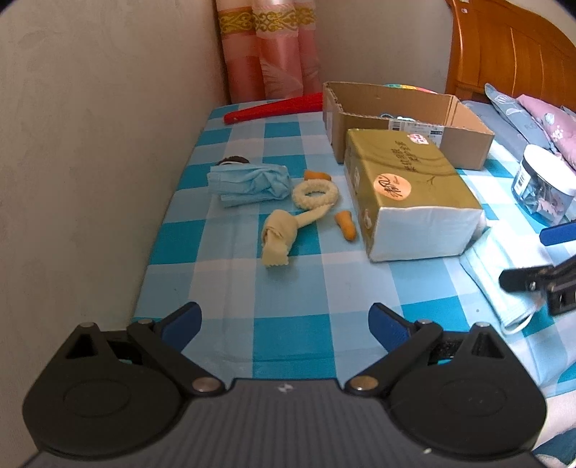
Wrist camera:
Operator: Would the left-right distance between the gold-wrapped tissue pack and the knotted beige cloth strip start shrinking if the gold-wrapped tissue pack rolled toward the left of the picture?
Robot: yes
Operator: Counting items across the picture from one side, which side, left or right, should you count from for the gold-wrapped tissue pack to be counted after the crumpled blue face mask?
Robot: left
Operator: Which fits the blank to make this false, closer to or farther from: 'the red folded fan is ___ the camera than the knotted beige cloth strip'?
Robot: closer to
Operator: A robot must reject the incorrect claim about distance to the camera. Which does it reject: the gold-wrapped tissue pack is nearer or the red folded fan is nearer?
Robot: the red folded fan is nearer
